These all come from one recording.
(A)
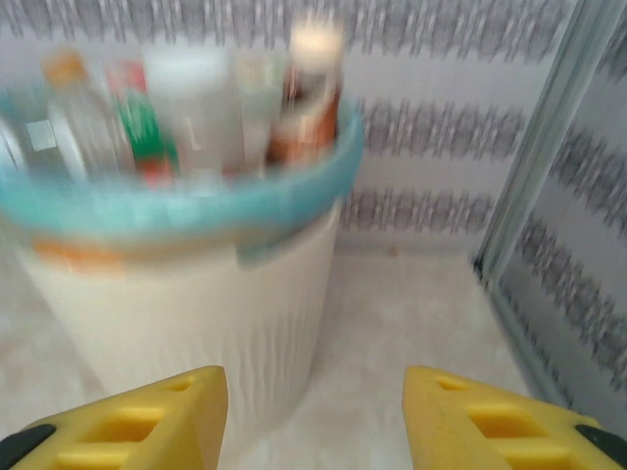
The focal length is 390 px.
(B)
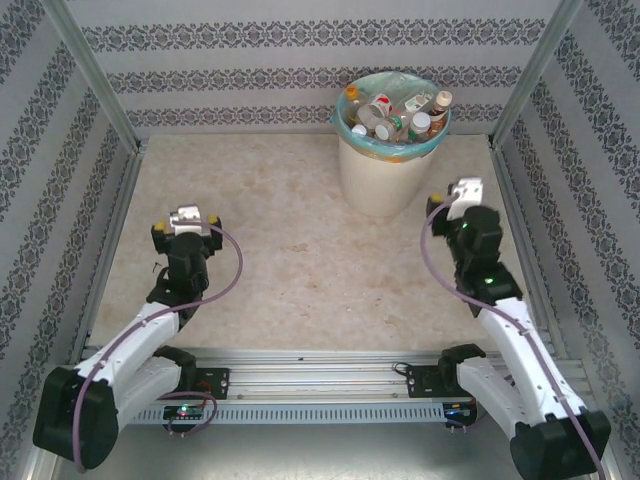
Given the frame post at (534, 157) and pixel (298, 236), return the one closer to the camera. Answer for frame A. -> Pixel (298, 236)
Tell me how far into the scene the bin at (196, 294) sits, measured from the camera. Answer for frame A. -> Approx. 21.6 centimetres
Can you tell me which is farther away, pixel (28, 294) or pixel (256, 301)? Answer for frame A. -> Pixel (28, 294)
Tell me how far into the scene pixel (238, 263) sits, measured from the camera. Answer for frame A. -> Approx. 21.4 centimetres
